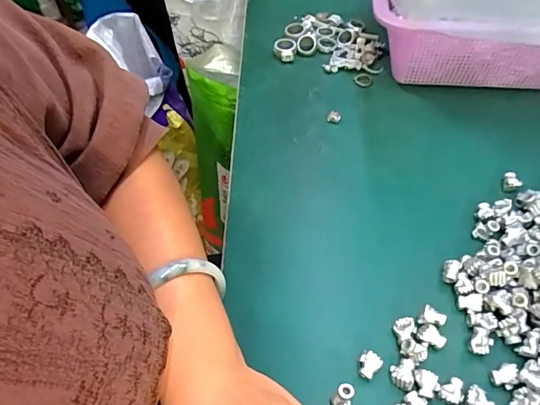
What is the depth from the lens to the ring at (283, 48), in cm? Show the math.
Edges: (285, 37), (285, 63)
Actual size parallel to the image plane ≈ 2.9 cm
Apparent size = 63 - 37 = 26 px
Focal length ≈ 420 px
Depth = focal length * actual size / apparent size = 420 * 2.9 / 26 = 46.8 cm
